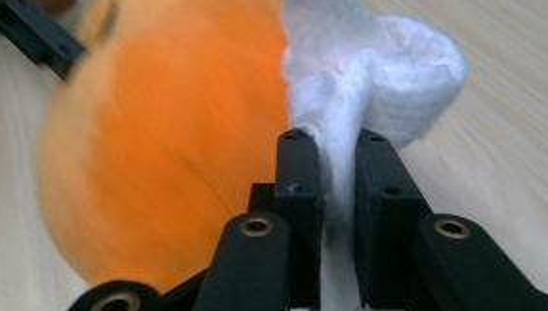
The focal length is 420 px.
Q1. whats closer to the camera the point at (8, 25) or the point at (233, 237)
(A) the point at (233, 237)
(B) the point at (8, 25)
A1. A

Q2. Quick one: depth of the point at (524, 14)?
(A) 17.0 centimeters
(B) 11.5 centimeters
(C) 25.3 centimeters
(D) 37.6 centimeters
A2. C

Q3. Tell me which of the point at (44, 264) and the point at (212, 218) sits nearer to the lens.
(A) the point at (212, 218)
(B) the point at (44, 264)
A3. A

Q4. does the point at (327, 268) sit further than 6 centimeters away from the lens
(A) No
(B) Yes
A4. B

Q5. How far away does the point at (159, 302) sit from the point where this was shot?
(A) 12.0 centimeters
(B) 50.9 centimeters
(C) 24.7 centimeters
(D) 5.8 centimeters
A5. D

